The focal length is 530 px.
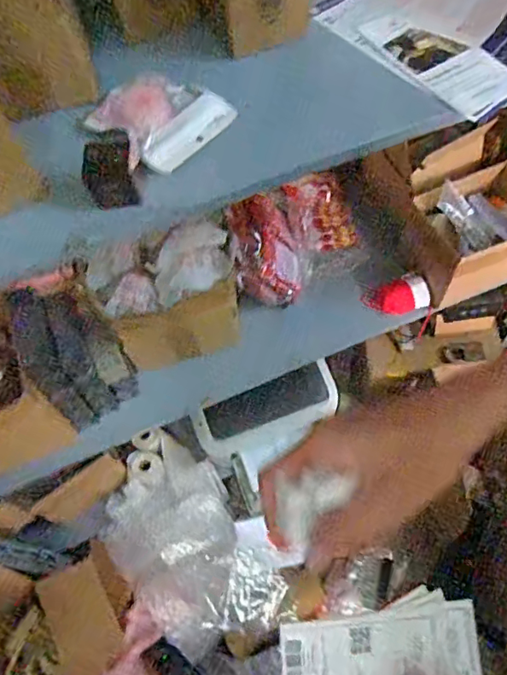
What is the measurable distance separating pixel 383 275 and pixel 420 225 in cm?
11.8

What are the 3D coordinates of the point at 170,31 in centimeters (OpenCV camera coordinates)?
(-10.0, -37.6, 65.3)

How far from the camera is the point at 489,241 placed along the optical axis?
3.118 ft

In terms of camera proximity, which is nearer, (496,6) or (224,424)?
(496,6)

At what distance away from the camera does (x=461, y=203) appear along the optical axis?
95.7 centimetres

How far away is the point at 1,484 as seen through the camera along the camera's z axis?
1.146m

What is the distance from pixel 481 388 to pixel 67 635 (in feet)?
3.646

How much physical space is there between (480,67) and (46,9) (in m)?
0.515

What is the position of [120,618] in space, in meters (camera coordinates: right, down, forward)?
(-0.310, 0.664, 1.273)

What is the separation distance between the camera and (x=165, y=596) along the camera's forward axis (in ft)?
4.349

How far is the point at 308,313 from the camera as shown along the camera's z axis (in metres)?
1.148

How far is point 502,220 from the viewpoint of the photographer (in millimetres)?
964

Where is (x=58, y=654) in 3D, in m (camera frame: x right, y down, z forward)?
(-0.417, 0.684, 1.174)

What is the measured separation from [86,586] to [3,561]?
231 millimetres

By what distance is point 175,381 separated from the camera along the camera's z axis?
130.2 centimetres

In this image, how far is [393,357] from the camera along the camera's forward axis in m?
1.312

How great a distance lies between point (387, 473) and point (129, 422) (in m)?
0.658

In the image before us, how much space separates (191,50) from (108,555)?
113.6 centimetres

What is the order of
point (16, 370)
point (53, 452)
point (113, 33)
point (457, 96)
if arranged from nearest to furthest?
point (457, 96)
point (113, 33)
point (16, 370)
point (53, 452)

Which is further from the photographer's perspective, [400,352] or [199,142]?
[400,352]

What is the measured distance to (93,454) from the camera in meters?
1.324

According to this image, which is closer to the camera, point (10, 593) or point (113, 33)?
point (113, 33)

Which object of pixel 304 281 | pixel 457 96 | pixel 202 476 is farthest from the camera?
pixel 202 476
